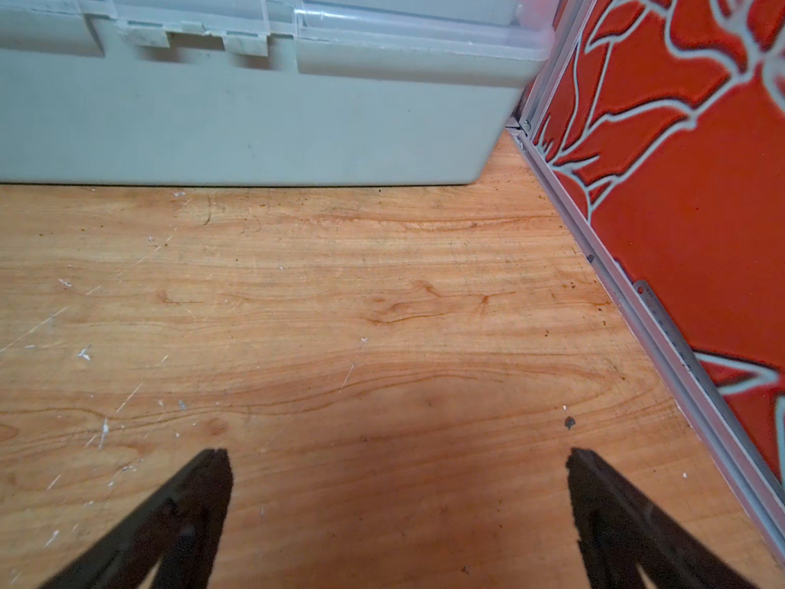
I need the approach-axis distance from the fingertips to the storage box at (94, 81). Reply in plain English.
Depth-wise, along the approach, the storage box lies in front of the fingers by 14.7 centimetres.
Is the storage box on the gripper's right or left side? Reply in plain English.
To line up with the storage box, the gripper must shift left.
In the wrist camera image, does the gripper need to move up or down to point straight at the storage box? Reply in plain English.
Seen from the hand camera, aiming at the storage box calls for a shift up.
